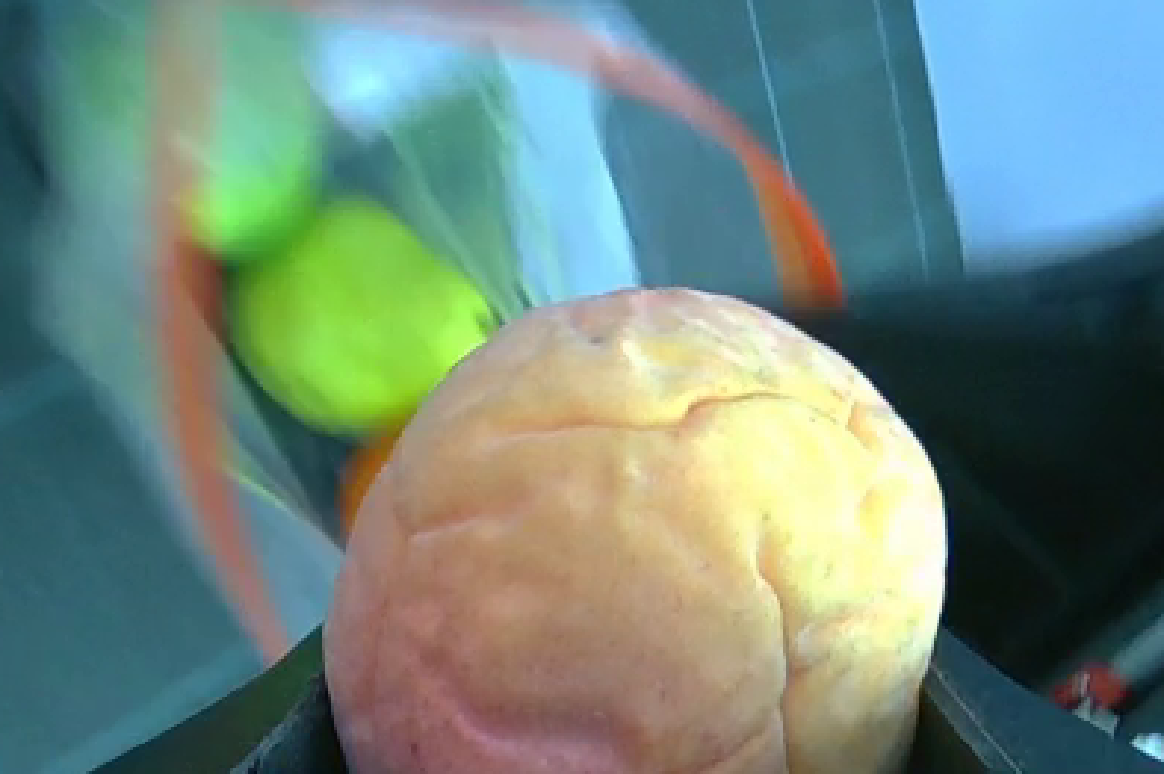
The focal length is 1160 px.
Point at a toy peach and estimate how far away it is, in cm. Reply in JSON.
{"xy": [642, 624], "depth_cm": 9.3}
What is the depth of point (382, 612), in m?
0.098
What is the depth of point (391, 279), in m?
0.350
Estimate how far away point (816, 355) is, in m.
0.110
